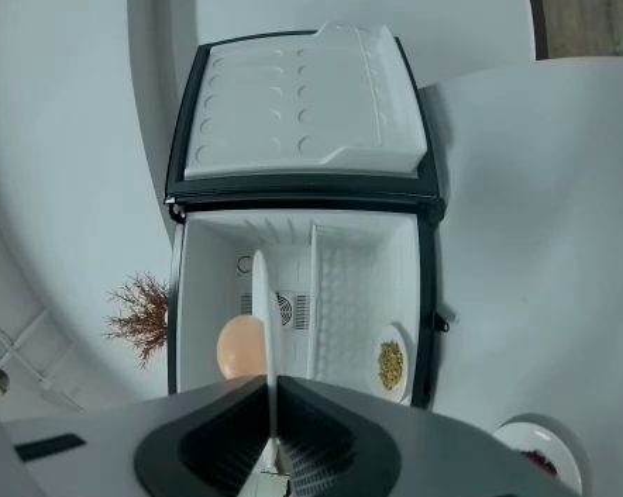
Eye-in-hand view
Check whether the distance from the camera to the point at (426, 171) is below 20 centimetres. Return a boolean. false
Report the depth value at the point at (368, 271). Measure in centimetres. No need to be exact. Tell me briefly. The point at (368, 271) is at a depth of 55 centimetres.
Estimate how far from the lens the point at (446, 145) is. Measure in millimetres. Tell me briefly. The point at (446, 145) is at a depth of 337 millimetres.
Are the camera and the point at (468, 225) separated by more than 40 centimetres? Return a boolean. false
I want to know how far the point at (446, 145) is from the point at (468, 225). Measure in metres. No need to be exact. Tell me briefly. The estimated distance from the point at (468, 225) to the point at (446, 145) is 0.15 metres.
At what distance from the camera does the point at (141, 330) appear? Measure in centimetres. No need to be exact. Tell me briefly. The point at (141, 330) appears at a camera distance of 40 centimetres.
